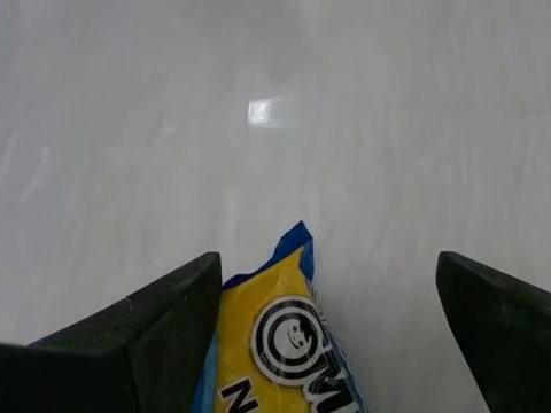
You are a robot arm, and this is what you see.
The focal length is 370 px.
A string stretched from point (436, 234) to point (237, 382) would measure 0.088m.
In this image, the depth of point (25, 63) is roughly 0.188m.
The camera depth at point (195, 212) is 0.151m.
Point (204, 29) is more remote from the camera than point (237, 382) by 0.082m.
The camera depth at point (90, 274) is 0.148m.
